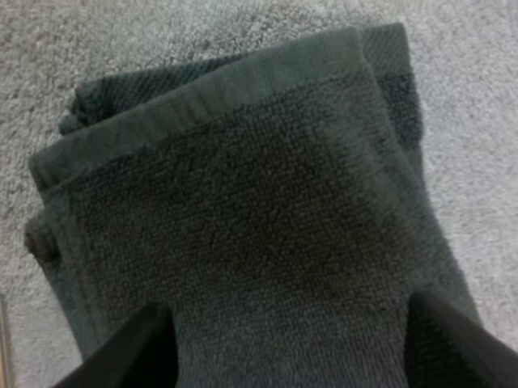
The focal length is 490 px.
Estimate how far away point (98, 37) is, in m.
0.20
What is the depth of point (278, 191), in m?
0.16
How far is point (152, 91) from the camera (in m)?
0.18
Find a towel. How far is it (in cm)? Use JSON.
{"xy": [244, 191], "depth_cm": 16.5}
